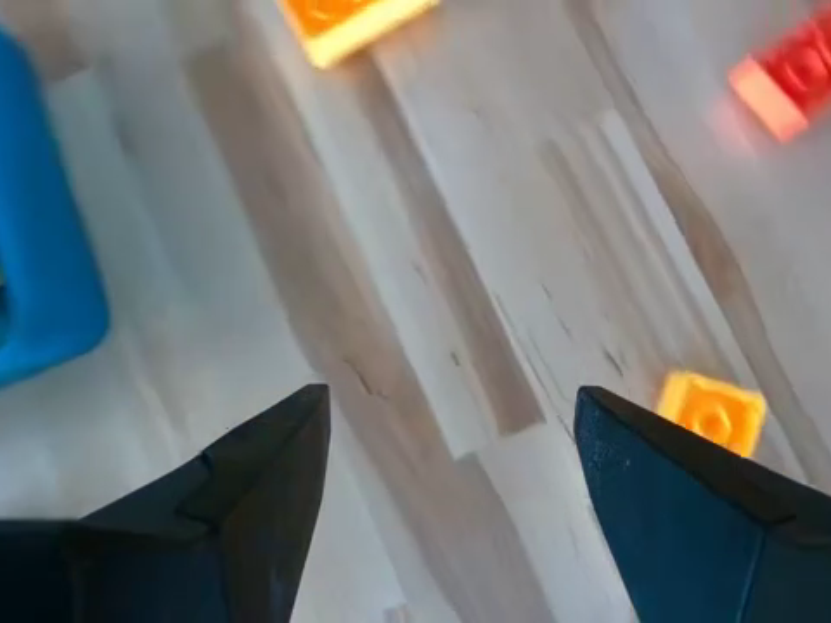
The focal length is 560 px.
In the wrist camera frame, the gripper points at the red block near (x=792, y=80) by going up.
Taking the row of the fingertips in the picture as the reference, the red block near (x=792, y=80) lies above it.
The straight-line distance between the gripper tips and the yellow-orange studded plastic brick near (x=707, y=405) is 16 centimeters.
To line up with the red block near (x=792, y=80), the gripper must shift right.
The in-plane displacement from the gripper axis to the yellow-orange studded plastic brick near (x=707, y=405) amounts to 11 centimeters to the right and 5 centimeters down.
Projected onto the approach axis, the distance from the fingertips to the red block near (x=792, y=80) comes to 15 centimeters.
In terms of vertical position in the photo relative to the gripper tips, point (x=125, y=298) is further up.
